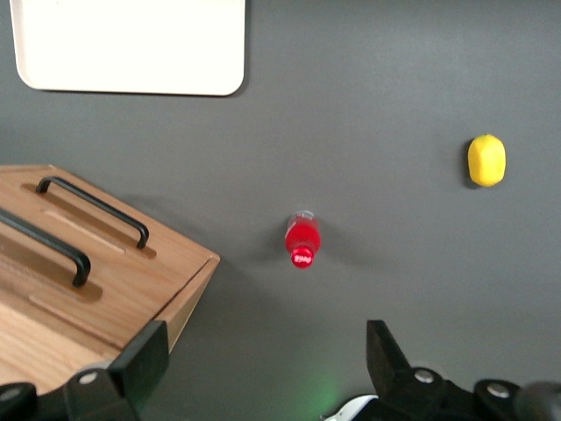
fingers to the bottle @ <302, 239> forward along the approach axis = 29 centimeters.
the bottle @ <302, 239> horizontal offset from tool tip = Right 3 centimeters.
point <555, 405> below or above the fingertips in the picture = Below.
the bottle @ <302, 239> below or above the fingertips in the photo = Above.
